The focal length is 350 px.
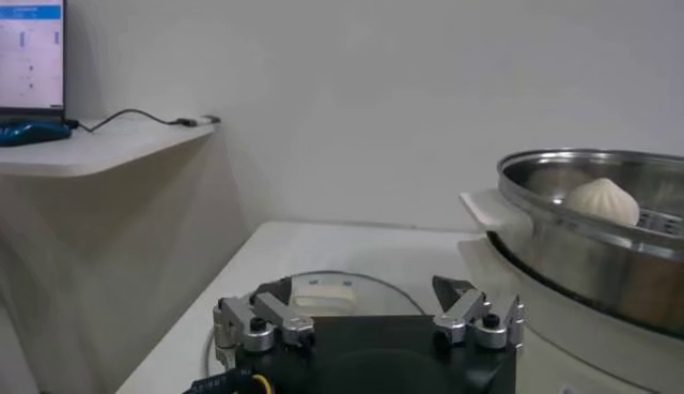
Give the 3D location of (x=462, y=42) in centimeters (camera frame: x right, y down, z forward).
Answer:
(21.5, -28.6, 62.7)

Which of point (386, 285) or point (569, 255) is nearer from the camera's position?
point (569, 255)

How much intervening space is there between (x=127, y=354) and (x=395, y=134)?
3.261 feet

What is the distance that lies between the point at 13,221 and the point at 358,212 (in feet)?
3.058

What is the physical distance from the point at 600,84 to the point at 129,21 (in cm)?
91.0

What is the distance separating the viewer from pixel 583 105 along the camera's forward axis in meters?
0.625

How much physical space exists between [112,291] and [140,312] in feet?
0.303

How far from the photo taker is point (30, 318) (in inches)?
41.26

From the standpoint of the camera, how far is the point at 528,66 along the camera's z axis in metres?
0.620

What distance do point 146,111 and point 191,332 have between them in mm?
540

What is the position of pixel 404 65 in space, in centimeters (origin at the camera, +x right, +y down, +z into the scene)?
(11.6, -25.5, 65.6)

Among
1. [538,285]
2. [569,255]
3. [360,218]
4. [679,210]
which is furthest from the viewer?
[360,218]

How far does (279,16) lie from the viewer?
66.8 centimetres

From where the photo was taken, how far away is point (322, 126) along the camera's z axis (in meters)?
0.720

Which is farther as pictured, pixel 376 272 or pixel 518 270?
pixel 376 272

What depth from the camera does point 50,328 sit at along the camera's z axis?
1.047m

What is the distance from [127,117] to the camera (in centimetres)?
77.5

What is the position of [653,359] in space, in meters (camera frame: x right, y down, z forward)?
(0.226, 0.113, 0.254)

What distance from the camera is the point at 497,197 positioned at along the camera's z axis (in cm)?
35.9

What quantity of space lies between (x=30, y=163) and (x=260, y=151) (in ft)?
1.307

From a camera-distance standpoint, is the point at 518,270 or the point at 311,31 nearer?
the point at 518,270

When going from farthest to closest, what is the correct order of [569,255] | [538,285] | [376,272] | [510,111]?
[510,111]
[376,272]
[538,285]
[569,255]

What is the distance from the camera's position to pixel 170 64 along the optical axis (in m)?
0.734
